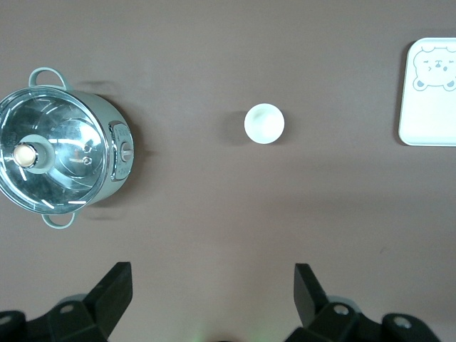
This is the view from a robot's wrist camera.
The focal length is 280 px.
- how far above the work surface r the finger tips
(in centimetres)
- 48.1 cm
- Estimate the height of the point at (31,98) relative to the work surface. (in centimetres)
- 12.5 cm
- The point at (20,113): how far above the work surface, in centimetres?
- 12.1 cm
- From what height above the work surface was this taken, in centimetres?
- 63.2 cm
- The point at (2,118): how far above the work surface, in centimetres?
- 13.5 cm
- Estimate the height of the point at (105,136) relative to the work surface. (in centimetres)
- 13.0 cm
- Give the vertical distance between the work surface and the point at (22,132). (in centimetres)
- 11.3 cm
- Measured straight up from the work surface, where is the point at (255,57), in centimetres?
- 0.0 cm
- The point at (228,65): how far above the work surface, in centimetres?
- 0.0 cm
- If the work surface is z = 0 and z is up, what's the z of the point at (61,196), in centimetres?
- 8.5 cm
